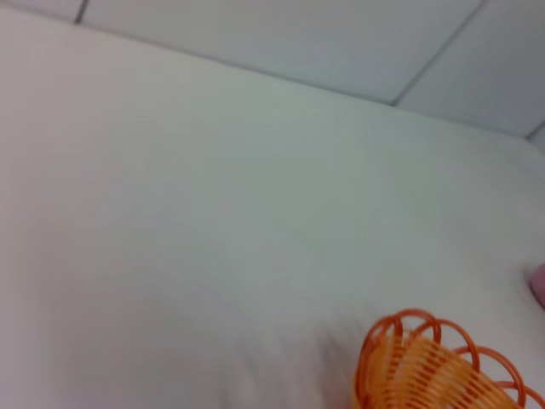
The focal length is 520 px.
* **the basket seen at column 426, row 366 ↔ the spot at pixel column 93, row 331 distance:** 16.3 centimetres
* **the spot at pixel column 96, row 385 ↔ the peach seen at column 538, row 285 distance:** 40.2 centimetres
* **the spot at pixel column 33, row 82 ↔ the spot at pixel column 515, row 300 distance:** 40.0 centimetres
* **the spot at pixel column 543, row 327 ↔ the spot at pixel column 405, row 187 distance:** 16.2 centimetres
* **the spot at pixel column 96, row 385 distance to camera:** 20.3 centimetres
